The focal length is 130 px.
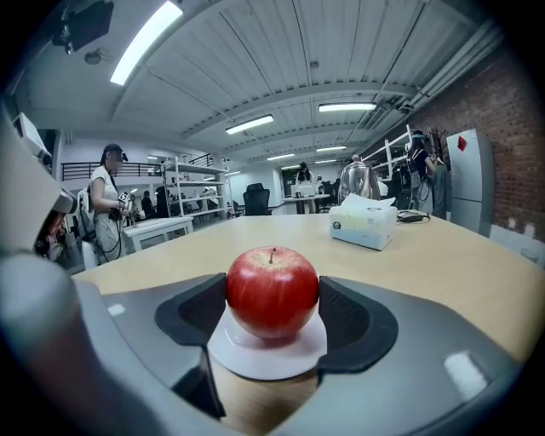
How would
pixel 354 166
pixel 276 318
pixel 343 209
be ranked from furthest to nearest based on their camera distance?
pixel 354 166, pixel 343 209, pixel 276 318

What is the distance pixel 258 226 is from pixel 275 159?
477.1 cm

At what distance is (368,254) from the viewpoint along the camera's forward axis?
0.20 m

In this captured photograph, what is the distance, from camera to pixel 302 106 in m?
2.35

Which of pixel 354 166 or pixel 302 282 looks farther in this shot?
pixel 354 166

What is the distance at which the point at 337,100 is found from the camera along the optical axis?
2.06 m

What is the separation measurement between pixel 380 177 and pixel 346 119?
74.28 inches

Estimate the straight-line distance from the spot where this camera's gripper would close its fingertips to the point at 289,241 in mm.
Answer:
225

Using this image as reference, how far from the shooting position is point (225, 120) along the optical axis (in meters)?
2.31

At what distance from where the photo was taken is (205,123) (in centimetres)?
241.1

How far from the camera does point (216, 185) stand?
3731 millimetres

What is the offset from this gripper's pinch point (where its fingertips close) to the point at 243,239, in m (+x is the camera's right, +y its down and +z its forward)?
(-0.092, 0.023, 0.271)

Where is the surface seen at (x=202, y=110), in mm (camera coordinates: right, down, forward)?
(-1531, -2163, 2025)

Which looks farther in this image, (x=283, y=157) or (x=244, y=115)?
(x=283, y=157)

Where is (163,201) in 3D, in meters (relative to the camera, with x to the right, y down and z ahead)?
(-2.823, -0.331, 2.642)

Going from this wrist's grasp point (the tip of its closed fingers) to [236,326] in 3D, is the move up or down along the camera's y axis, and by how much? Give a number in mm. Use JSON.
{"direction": "down", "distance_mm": 52}

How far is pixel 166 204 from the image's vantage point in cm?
264.3

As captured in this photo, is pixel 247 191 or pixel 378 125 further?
pixel 378 125

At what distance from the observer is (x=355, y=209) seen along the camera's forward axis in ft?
0.81

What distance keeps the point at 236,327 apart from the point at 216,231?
0.47 meters

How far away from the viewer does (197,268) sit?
22.3cm

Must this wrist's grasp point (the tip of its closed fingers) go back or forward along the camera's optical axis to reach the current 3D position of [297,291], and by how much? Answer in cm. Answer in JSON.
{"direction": "back", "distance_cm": 3.3}

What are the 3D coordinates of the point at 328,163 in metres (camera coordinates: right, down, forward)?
(2.089, -2.032, 4.784)

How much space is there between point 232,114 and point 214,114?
1.576 feet

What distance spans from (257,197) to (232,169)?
351.3cm

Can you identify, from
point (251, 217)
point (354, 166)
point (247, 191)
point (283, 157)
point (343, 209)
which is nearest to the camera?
point (343, 209)

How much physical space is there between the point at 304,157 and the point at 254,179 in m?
2.16
